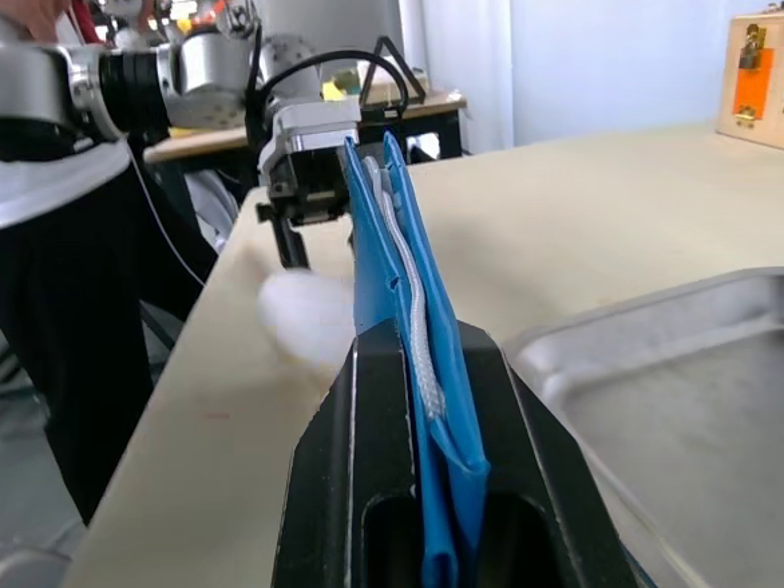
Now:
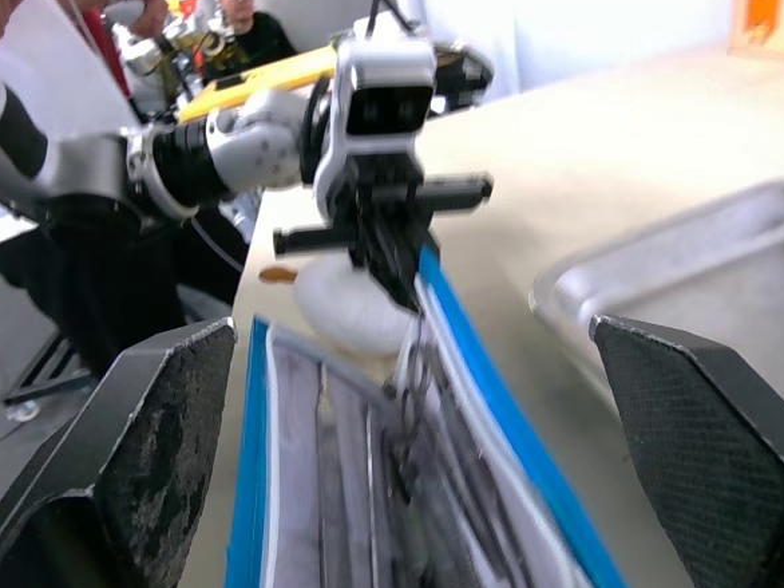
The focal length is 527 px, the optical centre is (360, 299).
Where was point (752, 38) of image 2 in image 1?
[740, 120]
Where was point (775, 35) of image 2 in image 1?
[763, 121]
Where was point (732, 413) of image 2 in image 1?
on the gripper
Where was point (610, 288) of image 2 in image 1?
[578, 366]
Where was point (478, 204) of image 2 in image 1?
moved
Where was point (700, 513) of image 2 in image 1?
on the gripper
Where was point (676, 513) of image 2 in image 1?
on the gripper
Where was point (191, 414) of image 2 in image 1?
on the gripper
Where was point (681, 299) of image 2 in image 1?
[653, 385]
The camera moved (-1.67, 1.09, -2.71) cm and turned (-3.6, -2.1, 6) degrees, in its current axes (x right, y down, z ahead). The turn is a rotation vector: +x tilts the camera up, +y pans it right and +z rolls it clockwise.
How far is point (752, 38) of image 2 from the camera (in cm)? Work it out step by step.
Match in image 1: (740, 120)
Lens distortion: too large to triangulate
Depth by eye ≈ 62.9 cm
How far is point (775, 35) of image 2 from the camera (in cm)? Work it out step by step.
Match in image 1: (763, 121)
Lens distortion: too large to triangulate
Depth by eye ≈ 59.9 cm
